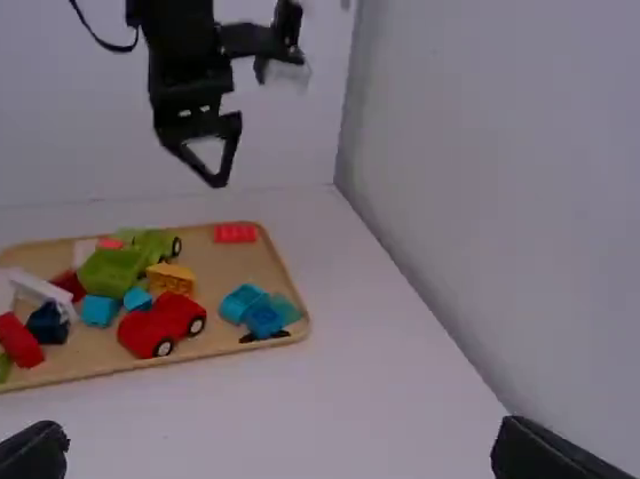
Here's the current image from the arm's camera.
- To line up with the red car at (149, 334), should the gripper head left or head right?
- left
- Looking at this image, if the gripper moves 10 in forward, will the fingertips stop short of the wooden tray at (91, 353)? Answer yes or no.
- yes
- which way from the wooden tray at (91, 353) are the jaws in the image, right or left?
- right
- Would the gripper's fingertips stop short of the red car on a forward move of 26 in? Answer yes or no.
- no
